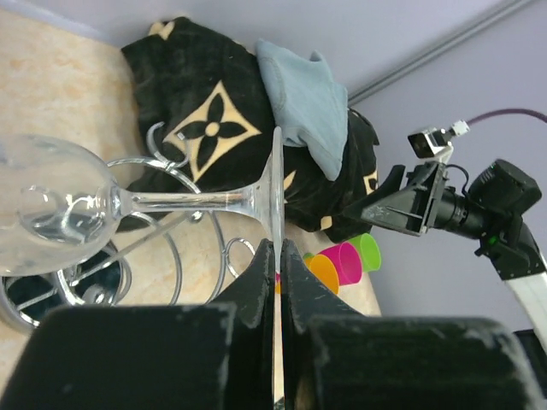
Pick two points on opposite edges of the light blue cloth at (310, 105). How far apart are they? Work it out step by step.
Real size ≈ 24.8 cm
Endpoints: (294, 54), (334, 179)
Apparent size = sqrt((334 - 294)^2 + (179 - 54)^2) = 131 px
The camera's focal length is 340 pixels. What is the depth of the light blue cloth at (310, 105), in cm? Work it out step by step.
Depth = focal length * real size / apparent size = 340 * 24.8 / 131 = 64.4 cm
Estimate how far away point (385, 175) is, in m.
1.07
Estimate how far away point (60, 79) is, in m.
0.51
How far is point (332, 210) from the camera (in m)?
0.77
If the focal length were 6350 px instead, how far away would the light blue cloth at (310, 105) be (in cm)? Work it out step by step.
Depth = focal length * real size / apparent size = 6350 * 24.8 / 131 = 1202.1 cm
